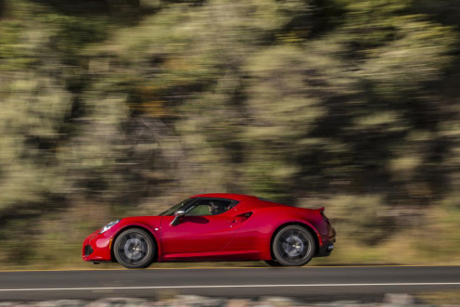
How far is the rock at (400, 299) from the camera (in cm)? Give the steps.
Edges: (383, 299), (414, 299)
True size ≈ 33.3 cm
Size in the image = 414 − 383 = 31 px
Focal length ≈ 740 px
Distance from the camera = focal length × true size / size in the image = 740 × 33.3 / 31 = 794.9 cm
